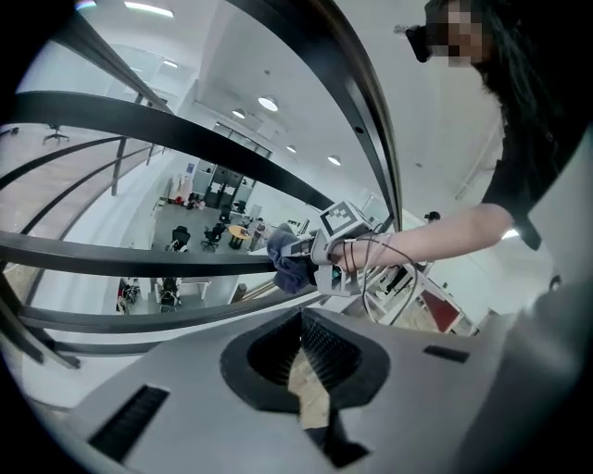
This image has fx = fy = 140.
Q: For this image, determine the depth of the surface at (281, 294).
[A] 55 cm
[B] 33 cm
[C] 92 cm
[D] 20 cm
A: [A] 55 cm
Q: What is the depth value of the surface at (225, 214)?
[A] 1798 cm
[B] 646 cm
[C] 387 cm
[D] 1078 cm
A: [B] 646 cm
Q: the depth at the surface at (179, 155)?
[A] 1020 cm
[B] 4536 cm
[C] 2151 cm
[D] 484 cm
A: [D] 484 cm
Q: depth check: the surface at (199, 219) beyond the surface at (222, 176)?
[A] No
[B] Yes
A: [A] No
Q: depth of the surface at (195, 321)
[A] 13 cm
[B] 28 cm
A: [B] 28 cm
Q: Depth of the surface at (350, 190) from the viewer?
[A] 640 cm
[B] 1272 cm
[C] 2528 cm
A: [A] 640 cm
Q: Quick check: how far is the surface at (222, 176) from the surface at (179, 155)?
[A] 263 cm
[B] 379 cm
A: [A] 263 cm
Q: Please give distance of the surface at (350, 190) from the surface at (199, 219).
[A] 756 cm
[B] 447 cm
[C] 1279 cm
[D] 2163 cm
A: [A] 756 cm
